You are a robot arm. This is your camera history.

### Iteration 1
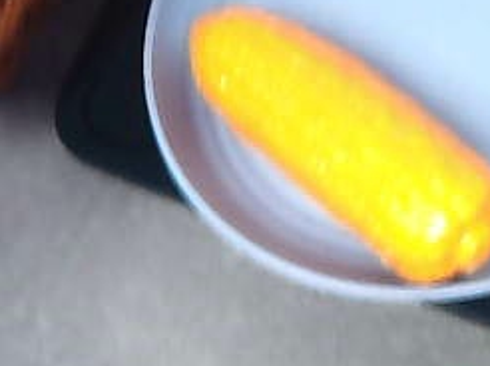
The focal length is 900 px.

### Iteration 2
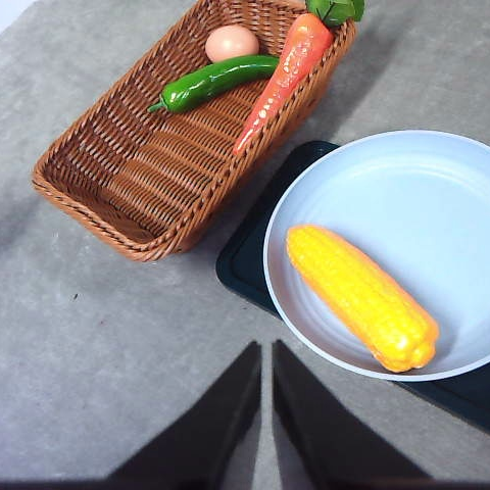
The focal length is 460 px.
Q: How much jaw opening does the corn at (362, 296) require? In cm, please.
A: ~4.4 cm
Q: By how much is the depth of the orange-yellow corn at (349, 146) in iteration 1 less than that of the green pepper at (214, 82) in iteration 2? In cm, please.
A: 18.5 cm
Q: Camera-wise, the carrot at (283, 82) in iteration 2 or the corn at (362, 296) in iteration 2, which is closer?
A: the corn
